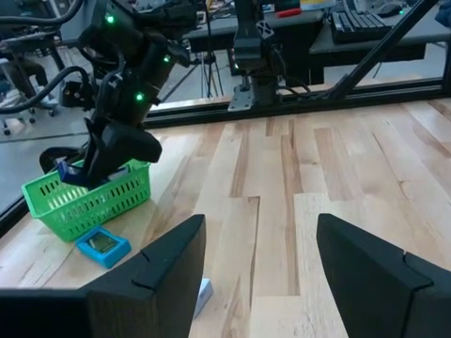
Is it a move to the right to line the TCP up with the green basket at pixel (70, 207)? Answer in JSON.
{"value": false}
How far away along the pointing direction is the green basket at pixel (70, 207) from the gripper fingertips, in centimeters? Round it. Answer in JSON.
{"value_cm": 23}
